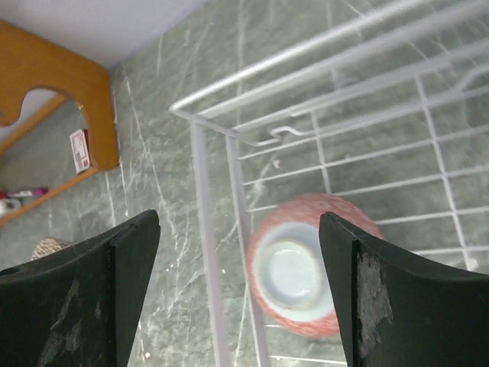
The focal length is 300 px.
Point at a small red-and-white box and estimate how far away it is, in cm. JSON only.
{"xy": [79, 139], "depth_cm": 49.6}
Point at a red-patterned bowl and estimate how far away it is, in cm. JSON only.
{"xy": [289, 286], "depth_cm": 20.5}
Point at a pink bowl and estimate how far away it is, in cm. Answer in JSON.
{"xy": [304, 209], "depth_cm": 22.3}
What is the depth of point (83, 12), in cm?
39.8
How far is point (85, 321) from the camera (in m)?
0.080
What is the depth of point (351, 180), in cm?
28.9
